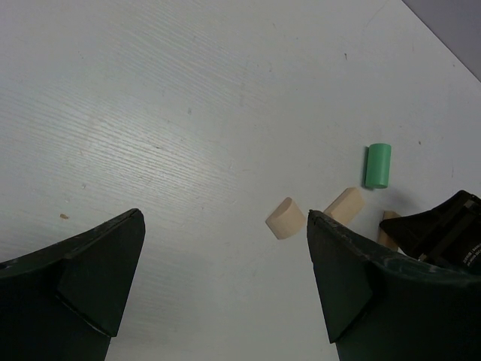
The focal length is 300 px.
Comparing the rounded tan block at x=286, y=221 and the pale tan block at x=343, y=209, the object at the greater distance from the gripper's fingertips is the pale tan block.
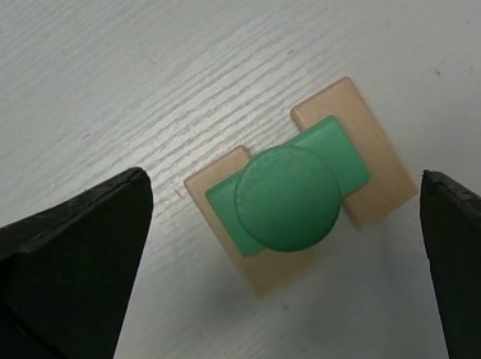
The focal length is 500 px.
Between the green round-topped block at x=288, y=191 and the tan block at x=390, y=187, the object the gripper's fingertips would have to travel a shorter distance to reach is the green round-topped block.
